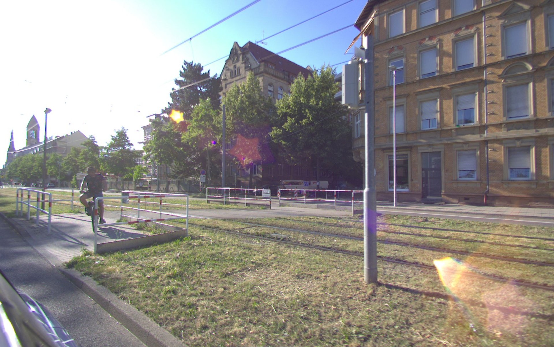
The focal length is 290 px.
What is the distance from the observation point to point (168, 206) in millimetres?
16460

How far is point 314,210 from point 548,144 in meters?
14.3

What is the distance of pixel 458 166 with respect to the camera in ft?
64.2

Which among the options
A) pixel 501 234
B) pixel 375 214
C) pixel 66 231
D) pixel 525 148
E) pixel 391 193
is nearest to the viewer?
pixel 501 234

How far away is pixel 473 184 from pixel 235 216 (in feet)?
53.7

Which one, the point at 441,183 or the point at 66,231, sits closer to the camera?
the point at 66,231

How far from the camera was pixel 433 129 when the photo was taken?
2038 cm

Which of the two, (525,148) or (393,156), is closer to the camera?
(525,148)

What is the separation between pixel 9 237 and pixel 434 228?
11.9m

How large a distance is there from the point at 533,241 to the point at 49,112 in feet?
57.9

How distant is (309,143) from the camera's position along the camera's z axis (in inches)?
1077

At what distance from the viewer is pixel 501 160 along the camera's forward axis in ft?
58.4

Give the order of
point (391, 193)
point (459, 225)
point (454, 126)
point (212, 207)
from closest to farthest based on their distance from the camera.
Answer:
1. point (459, 225)
2. point (212, 207)
3. point (454, 126)
4. point (391, 193)

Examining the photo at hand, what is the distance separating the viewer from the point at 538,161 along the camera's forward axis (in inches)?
654

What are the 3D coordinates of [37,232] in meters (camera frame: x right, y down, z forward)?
(-6.61, 1.63, 8.10)

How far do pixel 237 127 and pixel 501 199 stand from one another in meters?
24.2

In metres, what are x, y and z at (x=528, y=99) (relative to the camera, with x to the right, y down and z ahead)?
(15.21, -4.22, 17.11)

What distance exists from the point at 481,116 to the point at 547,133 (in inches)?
134

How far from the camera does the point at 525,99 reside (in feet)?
56.5

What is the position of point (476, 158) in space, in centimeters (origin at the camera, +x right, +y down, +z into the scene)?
(1336, -90, 1888)

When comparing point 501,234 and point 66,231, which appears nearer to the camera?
point 501,234

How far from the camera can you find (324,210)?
1415 centimetres

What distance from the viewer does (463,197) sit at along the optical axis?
19178 mm
